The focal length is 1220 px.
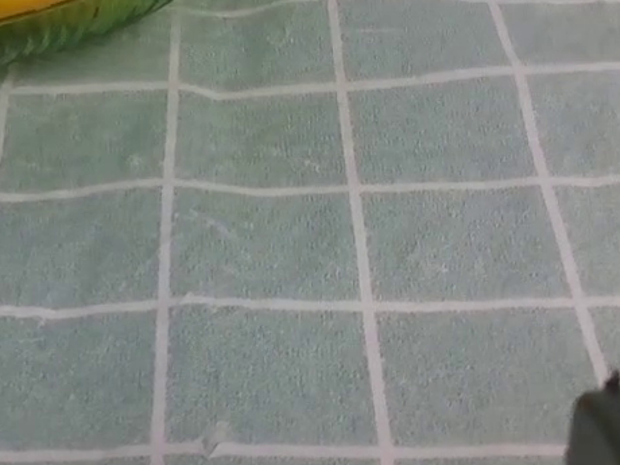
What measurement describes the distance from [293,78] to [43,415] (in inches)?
5.08

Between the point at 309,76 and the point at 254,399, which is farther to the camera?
the point at 309,76

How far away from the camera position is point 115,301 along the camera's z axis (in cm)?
28.8

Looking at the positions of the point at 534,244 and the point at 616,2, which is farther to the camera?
the point at 616,2

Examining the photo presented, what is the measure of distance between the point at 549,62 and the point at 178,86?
10.4 cm

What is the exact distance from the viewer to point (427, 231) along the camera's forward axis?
30.6 cm

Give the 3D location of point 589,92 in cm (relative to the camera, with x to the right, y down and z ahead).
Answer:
(7.5, -3.8, 34.3)

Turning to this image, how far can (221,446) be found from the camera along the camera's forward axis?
0.260 metres

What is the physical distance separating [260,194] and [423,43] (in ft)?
0.257

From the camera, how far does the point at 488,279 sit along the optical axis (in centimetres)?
29.5

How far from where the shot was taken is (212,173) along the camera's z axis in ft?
1.047

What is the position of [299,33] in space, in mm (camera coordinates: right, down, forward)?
(-3, -59, 362)

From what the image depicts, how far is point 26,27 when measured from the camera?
317 mm

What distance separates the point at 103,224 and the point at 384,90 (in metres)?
0.090

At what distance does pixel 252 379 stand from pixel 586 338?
0.075 meters

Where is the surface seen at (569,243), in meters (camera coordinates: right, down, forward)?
(0.062, 0.002, 0.304)

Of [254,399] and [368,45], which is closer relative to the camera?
[254,399]

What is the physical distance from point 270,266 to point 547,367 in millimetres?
67

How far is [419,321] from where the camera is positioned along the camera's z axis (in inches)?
11.26

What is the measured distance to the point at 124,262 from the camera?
0.974 ft

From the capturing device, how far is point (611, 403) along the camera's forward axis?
10.9cm
